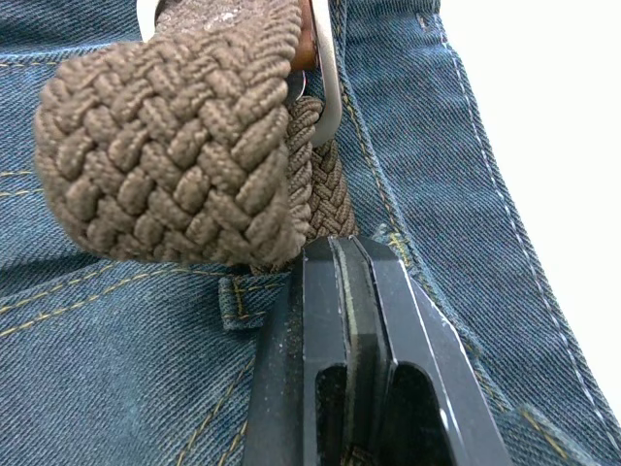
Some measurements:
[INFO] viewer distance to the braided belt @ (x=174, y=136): 2.3 inches
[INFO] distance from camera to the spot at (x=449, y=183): 4.1 inches
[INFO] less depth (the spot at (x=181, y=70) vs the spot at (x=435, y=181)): the spot at (x=181, y=70)
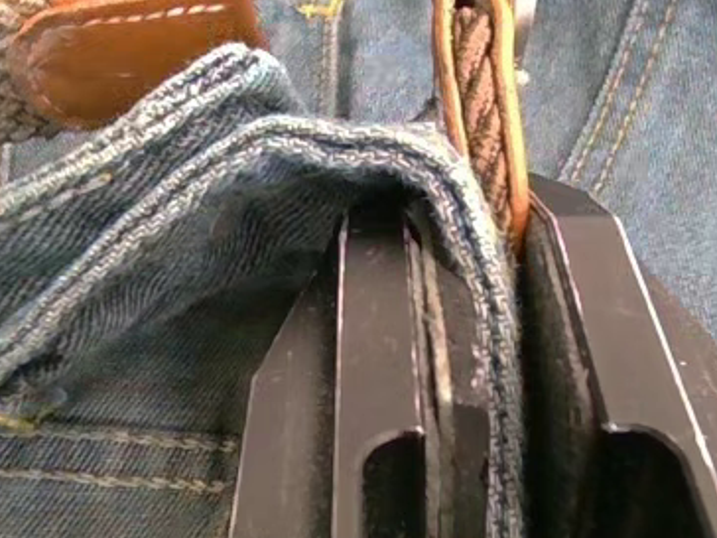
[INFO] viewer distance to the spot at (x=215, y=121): 3.2 inches
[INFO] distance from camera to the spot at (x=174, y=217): 3.1 inches
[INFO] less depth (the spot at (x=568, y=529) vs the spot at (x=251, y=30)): the spot at (x=568, y=529)
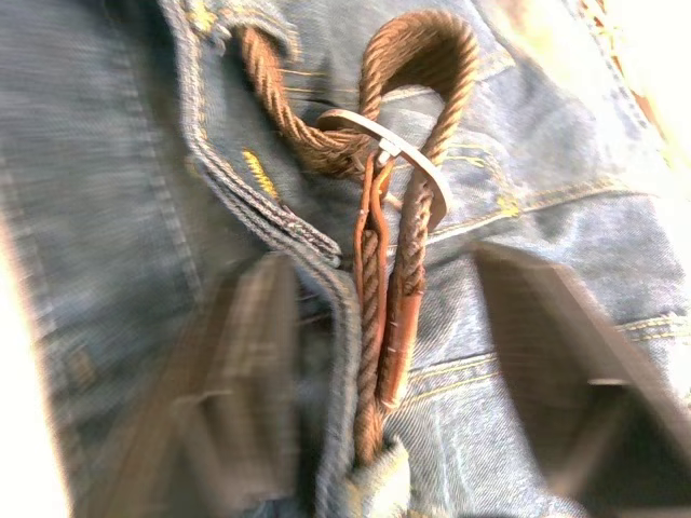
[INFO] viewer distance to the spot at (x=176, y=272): 4.5 inches
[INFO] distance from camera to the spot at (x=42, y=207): 4.2 inches
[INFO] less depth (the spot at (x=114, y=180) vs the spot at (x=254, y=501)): the spot at (x=254, y=501)
